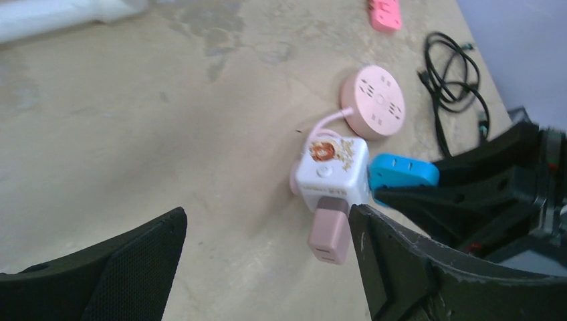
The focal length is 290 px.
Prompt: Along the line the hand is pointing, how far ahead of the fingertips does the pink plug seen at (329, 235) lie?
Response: About 2.8 cm along the axis.

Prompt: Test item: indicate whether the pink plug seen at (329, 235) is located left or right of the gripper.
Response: My answer: right.

